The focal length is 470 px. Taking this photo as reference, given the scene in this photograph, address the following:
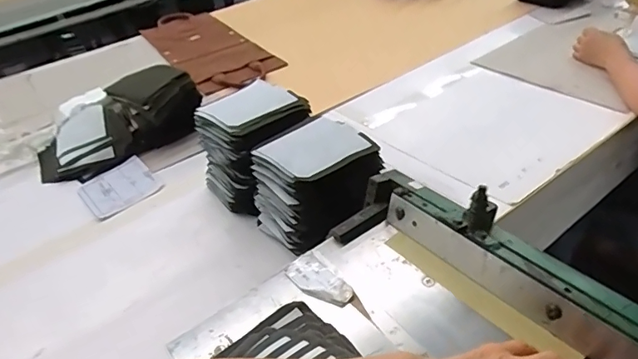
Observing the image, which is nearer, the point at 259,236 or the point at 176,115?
the point at 259,236

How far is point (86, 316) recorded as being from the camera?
27.77 inches

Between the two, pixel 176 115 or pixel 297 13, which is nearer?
pixel 176 115

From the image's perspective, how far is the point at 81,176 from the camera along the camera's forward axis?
2.922ft

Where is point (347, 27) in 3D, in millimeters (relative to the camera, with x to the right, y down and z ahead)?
(85, -459, 1436)

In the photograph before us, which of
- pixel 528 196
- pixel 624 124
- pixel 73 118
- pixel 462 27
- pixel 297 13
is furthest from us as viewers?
pixel 297 13

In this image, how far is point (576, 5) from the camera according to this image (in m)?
1.251

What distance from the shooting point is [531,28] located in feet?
3.838

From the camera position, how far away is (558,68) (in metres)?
1.020

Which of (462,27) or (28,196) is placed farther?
(462,27)

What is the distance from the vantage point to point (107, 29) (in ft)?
6.956

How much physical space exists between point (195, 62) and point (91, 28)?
1.126m

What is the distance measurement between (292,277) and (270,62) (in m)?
0.782

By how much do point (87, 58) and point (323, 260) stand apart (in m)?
1.061

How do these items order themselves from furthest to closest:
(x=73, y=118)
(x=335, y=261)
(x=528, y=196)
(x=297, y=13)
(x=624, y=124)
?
(x=297, y=13) > (x=73, y=118) > (x=624, y=124) > (x=528, y=196) > (x=335, y=261)

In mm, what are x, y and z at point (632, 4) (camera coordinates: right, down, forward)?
(668, -372, 1019)

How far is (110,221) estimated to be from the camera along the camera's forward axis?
2.622 ft

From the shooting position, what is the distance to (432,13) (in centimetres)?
142.4

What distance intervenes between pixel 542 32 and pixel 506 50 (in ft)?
0.366

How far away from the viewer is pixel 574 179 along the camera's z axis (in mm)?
802

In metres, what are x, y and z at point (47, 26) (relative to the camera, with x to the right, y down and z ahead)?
(-1.066, -0.601, 1.860)

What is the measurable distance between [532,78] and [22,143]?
3.447 feet

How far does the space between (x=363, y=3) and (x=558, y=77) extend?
69.6 centimetres
